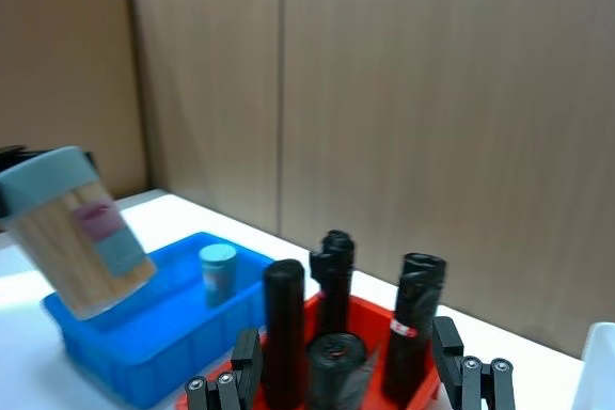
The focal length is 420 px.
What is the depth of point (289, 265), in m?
0.399
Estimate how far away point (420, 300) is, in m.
0.418
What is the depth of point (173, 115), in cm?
86.6
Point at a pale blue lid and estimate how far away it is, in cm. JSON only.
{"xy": [216, 255], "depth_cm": 56.1}
